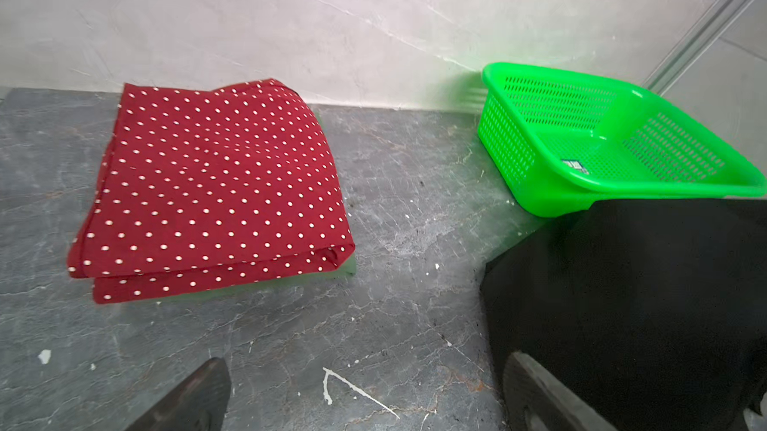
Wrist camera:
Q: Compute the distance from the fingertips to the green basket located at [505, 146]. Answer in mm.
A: 401 mm.
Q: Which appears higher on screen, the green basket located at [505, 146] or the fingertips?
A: The green basket located at [505, 146].
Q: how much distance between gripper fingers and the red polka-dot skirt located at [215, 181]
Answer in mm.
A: 211 mm.
